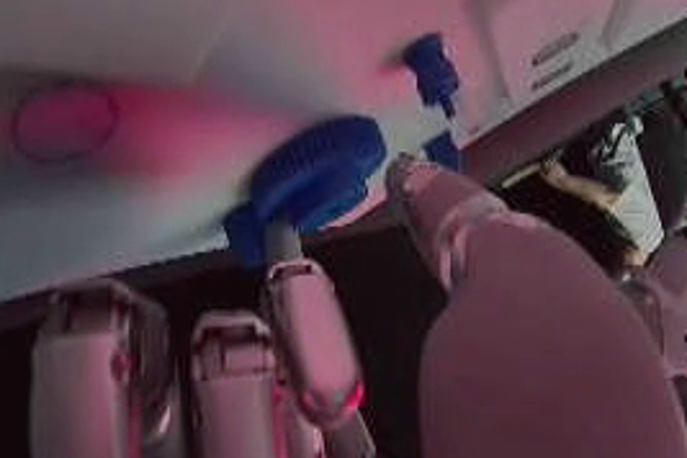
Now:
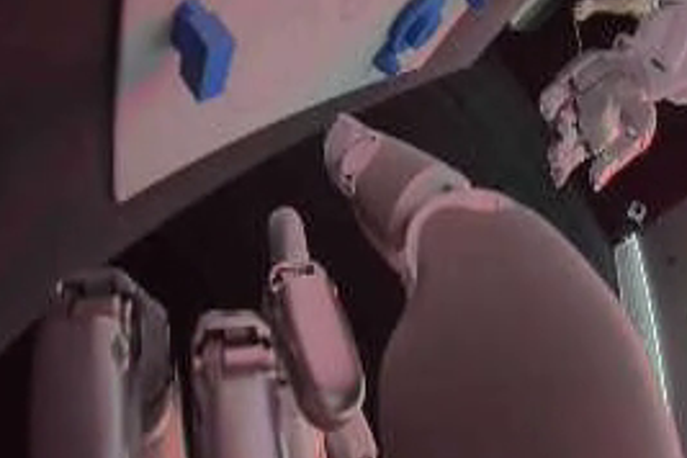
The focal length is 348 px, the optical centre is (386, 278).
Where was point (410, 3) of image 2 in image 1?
[297, 146]
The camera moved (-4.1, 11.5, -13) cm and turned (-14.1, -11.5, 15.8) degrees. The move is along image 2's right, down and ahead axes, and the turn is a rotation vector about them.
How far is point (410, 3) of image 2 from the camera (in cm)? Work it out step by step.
Match in image 1: (297, 146)
Lens distortion: too large to triangulate
Depth ≈ 24.6 cm
